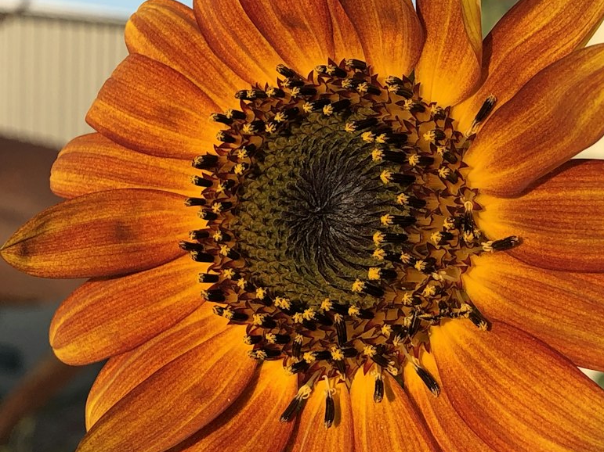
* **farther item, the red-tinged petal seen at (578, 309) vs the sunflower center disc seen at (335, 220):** the sunflower center disc
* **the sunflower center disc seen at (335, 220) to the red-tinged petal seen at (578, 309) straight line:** 0.058m
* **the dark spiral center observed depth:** 0.238m
